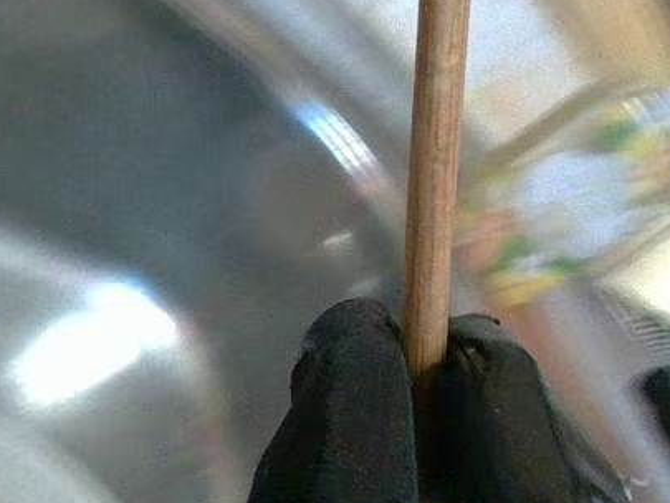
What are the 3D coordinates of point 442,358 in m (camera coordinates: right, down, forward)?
(0.014, 0.014, 0.087)

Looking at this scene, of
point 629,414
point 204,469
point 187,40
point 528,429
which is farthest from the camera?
point 629,414

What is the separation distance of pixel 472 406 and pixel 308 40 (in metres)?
0.281

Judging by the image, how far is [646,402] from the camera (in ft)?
1.254

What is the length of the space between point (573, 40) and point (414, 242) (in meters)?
0.389

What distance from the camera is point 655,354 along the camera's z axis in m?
0.409

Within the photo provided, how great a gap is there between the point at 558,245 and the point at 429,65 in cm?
29.3

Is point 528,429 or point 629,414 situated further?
point 629,414

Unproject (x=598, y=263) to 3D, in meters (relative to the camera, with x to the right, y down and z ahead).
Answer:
(0.145, 0.007, 0.364)

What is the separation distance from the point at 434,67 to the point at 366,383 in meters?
0.039

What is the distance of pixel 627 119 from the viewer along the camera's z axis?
32.7cm

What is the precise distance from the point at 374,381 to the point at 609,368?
35.2 cm

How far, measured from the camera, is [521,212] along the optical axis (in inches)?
13.84

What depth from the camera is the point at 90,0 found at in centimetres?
24.5

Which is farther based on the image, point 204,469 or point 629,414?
point 629,414

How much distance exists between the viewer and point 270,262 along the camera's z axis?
0.330 metres

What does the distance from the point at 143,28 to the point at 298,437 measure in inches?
8.85

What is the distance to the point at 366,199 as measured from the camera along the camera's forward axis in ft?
1.021

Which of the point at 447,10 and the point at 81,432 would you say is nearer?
the point at 447,10

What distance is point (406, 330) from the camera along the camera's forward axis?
0.088 metres

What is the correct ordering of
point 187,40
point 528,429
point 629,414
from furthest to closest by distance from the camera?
1. point 629,414
2. point 187,40
3. point 528,429

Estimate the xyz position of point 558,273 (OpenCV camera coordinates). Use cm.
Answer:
(12.3, 1.3, 36.4)

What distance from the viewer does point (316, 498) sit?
60mm
